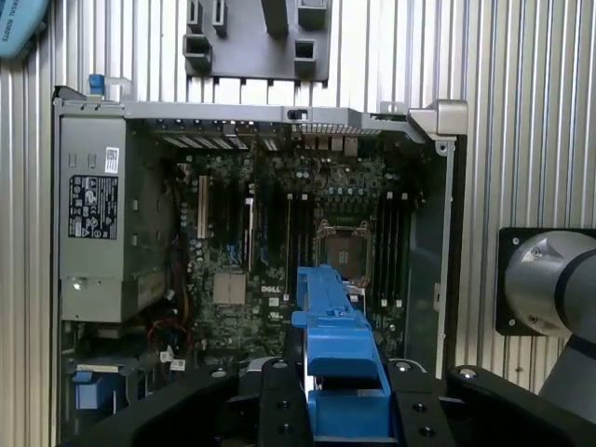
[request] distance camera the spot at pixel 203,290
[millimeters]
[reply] 525mm
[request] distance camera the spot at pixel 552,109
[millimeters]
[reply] 527mm
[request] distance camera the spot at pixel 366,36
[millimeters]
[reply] 526mm
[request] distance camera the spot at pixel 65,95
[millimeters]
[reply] 372mm
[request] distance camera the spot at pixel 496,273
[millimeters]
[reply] 548mm
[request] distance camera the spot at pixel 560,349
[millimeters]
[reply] 552mm
